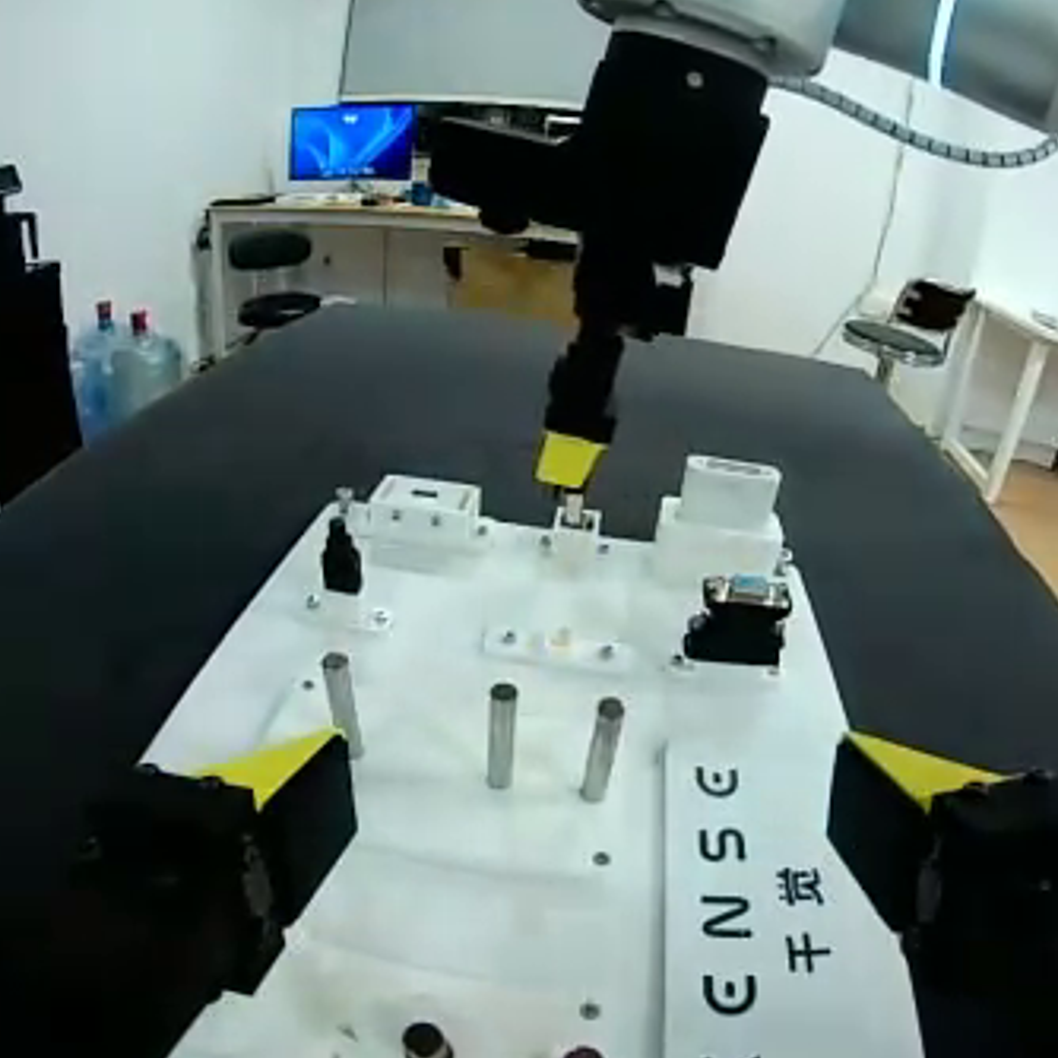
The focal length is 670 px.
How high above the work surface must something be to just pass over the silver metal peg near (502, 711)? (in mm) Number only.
45
